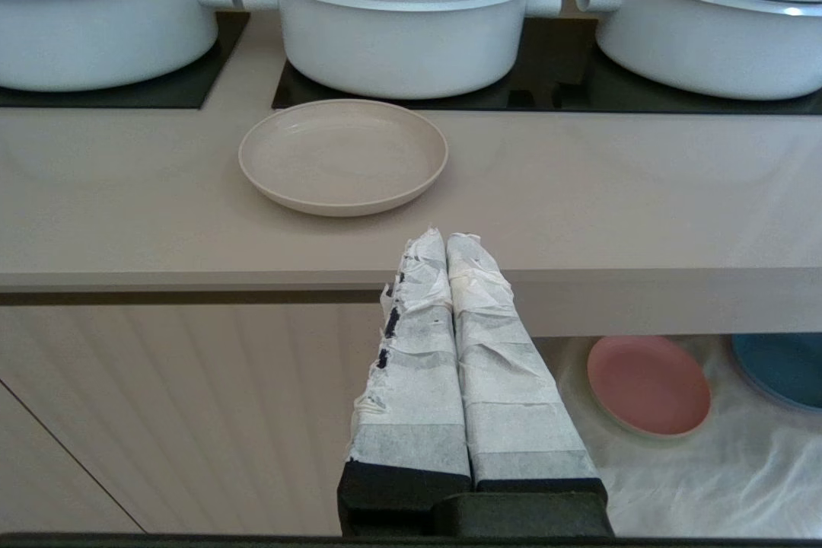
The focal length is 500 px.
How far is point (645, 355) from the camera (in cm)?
85.1
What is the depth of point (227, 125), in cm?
54.6
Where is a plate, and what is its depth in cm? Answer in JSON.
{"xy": [342, 155], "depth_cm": 50.8}
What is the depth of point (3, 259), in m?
0.392
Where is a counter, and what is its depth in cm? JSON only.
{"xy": [106, 199], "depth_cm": 45.0}
